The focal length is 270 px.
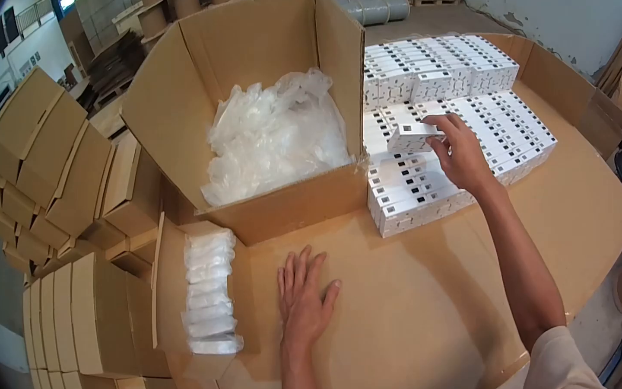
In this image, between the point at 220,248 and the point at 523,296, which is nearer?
the point at 523,296

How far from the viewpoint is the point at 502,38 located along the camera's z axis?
61.7cm

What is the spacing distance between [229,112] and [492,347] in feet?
2.171

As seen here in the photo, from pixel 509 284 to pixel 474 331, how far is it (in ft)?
0.435

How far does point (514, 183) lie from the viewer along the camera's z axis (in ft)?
1.601

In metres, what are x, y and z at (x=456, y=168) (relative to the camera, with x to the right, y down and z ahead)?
(0.206, -0.037, 0.337)

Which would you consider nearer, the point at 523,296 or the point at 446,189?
the point at 523,296

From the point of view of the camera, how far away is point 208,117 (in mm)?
522

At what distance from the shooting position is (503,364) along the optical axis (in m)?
0.308

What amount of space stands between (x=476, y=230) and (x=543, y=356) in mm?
315

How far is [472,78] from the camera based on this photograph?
528mm

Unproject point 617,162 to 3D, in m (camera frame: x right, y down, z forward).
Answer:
(1.788, -0.197, 0.751)

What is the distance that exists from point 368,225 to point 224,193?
27.8 centimetres

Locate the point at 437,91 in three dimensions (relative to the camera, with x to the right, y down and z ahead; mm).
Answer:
(288, -247, 539)

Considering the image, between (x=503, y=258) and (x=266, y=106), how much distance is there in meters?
0.519

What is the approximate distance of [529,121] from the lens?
496 mm

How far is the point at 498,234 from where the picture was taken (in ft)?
0.991

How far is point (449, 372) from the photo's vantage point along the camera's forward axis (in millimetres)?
329

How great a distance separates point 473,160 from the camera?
1.052 ft

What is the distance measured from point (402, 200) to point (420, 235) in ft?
0.319

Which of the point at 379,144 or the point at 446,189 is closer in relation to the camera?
the point at 446,189
